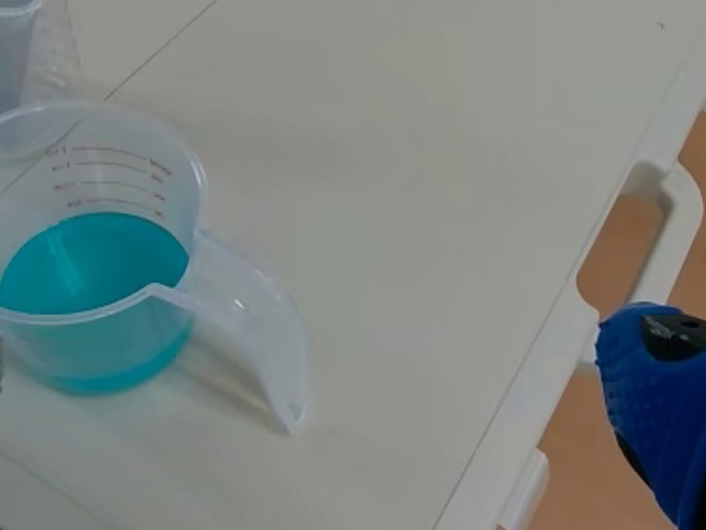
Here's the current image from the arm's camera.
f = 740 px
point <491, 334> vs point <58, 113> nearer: point <58, 113>
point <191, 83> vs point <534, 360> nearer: point <534, 360>
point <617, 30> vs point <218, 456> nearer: point <218, 456>
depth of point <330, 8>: 44.8 cm
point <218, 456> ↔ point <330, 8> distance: 27.9 cm
